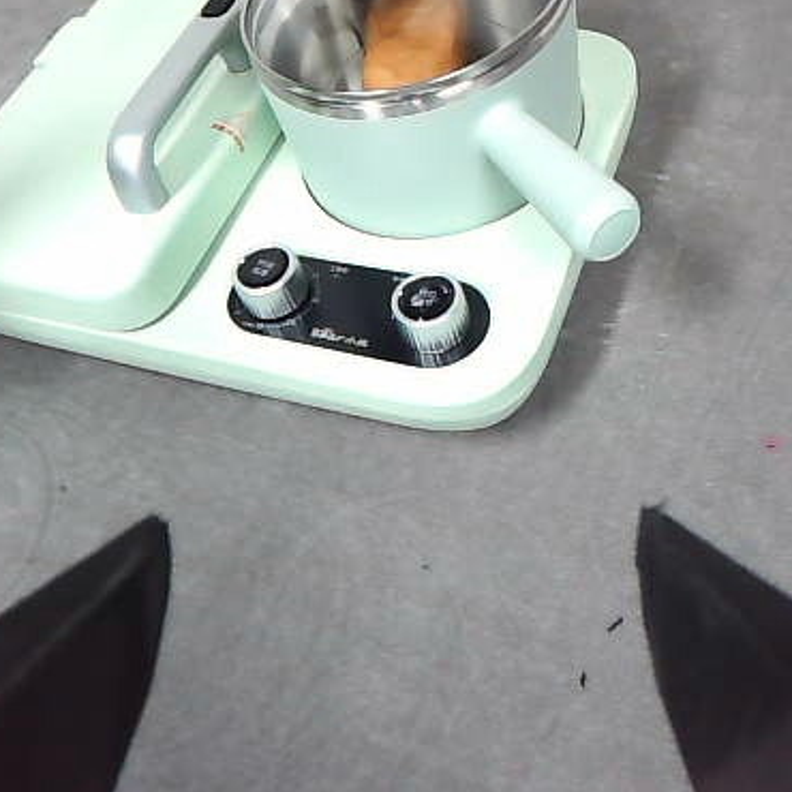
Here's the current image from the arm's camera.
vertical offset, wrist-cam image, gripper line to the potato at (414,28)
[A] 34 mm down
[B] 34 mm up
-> [B] 34 mm up
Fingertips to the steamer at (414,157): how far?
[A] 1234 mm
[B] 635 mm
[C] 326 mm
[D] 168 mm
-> [C] 326 mm
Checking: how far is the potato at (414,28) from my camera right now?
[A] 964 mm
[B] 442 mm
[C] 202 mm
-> [B] 442 mm
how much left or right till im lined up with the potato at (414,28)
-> 7 mm to the right
